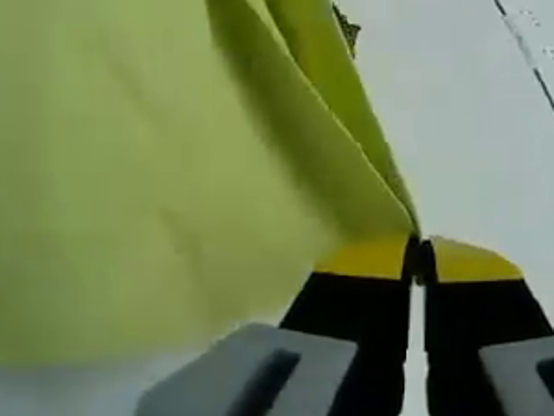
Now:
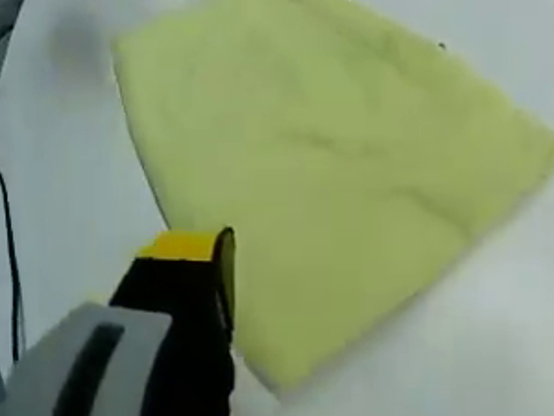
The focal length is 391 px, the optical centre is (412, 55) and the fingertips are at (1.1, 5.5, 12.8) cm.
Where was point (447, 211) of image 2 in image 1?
[207, 279]
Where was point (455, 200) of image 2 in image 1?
[225, 269]
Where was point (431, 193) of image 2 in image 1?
[203, 241]
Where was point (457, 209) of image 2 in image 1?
[220, 283]
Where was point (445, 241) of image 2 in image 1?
[184, 317]
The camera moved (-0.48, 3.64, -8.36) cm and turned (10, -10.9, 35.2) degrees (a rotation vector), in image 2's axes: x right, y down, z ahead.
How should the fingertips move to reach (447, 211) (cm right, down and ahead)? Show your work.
Match in image 1: (207, 279)
Lens distortion: too large to triangulate
Depth by eye ≈ 18.3 cm
Right of the camera ≈ 1.7 cm
Down from the camera ≈ 7.8 cm
Offset = (right, down, depth) - fingertips = (1.7, 7.8, 18.3) - (1.1, 5.5, 12.8) = (0.6, 2.3, 5.5) cm
Is that point where the fingertips would close? no
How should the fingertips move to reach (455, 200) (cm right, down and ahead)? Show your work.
Match in image 1: (225, 269)
Lens distortion: too large to triangulate
Depth by eye ≈ 18.8 cm
Right of the camera ≈ 2.1 cm
Down from the camera ≈ 7.4 cm
Offset = (right, down, depth) - fingertips = (2.1, 7.4, 18.8) - (1.1, 5.5, 12.8) = (1.0, 1.9, 6.0) cm
Is that point where the fingertips would close? no
